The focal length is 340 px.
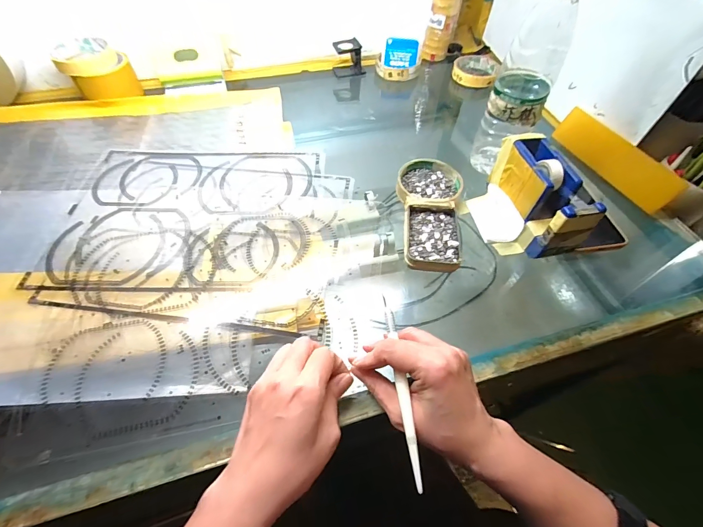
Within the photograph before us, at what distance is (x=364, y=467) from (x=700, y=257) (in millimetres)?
482

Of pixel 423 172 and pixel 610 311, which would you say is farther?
pixel 610 311

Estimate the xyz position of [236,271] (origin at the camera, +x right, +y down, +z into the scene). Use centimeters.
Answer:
(-12.1, 0.9, 35.9)

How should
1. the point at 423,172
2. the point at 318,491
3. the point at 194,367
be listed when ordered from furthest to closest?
the point at 423,172, the point at 318,491, the point at 194,367

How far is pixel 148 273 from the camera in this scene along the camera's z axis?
0.357 metres

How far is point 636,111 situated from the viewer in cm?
45.7

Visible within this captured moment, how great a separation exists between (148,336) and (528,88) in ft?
1.706

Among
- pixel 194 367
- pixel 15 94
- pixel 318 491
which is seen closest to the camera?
pixel 194 367

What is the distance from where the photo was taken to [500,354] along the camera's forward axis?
0.337m

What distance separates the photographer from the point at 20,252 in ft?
1.220

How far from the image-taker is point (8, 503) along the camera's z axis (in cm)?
25.6

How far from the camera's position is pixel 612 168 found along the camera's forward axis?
47.7 cm

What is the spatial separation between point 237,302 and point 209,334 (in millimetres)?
38

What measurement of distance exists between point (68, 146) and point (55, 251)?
202 mm

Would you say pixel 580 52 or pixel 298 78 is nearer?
pixel 580 52

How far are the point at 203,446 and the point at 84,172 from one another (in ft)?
1.296

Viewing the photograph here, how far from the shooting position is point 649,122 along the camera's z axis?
1.451ft

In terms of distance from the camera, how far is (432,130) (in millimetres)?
897

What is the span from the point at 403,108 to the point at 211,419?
0.737 meters

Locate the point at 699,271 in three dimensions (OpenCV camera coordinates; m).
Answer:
(0.425, 0.009, 0.418)

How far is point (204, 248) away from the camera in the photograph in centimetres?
37.9

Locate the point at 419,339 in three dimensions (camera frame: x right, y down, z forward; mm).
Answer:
(60, 68, 303)
